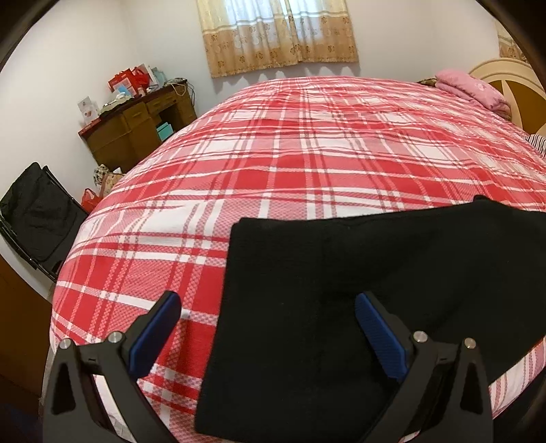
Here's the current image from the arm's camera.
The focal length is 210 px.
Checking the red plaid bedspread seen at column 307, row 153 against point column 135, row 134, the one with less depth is the red plaid bedspread seen at column 307, row 153.
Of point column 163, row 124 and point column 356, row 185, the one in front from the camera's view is point column 356, row 185.
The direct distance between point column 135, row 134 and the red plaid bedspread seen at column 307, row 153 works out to 153 cm.
